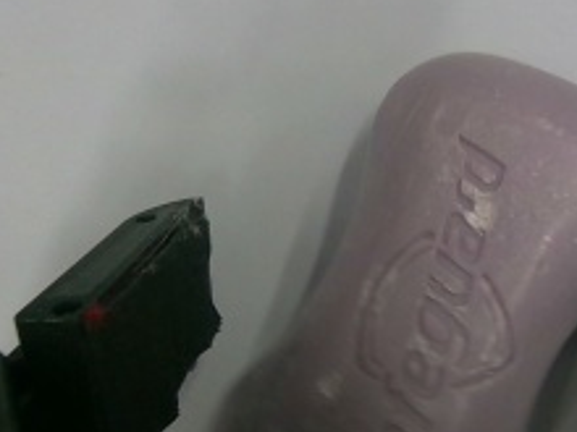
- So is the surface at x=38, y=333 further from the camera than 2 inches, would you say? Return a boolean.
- True
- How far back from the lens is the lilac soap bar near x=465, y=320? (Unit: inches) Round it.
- 3 inches.
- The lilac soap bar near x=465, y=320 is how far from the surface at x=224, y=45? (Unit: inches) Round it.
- 3 inches.
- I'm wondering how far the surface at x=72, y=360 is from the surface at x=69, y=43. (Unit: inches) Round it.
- 4 inches.
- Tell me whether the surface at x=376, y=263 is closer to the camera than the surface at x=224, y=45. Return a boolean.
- True
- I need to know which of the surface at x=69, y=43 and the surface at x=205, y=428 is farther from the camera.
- The surface at x=69, y=43.
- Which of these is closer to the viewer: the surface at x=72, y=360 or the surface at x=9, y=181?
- The surface at x=72, y=360.
